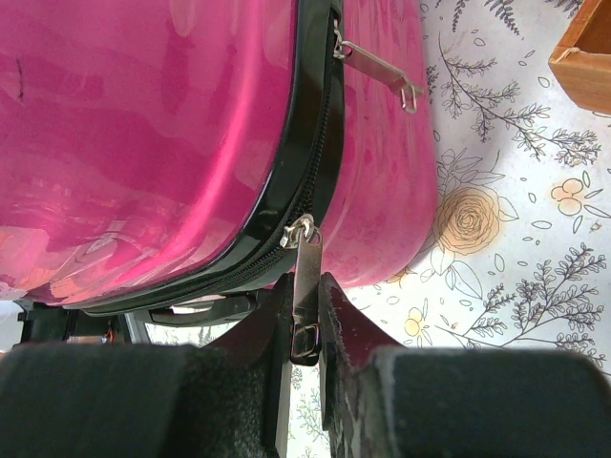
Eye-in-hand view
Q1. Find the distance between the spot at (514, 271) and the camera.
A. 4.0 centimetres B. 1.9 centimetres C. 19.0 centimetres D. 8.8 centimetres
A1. C. 19.0 centimetres

